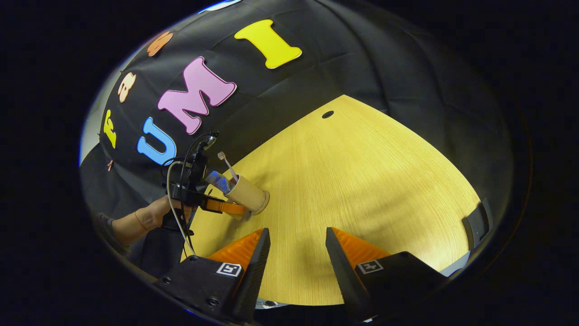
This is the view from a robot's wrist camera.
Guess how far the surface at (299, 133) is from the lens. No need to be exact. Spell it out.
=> fifty-five centimetres
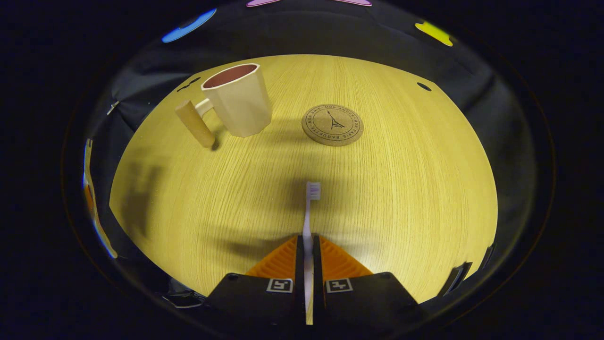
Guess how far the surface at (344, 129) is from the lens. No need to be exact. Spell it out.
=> twenty centimetres
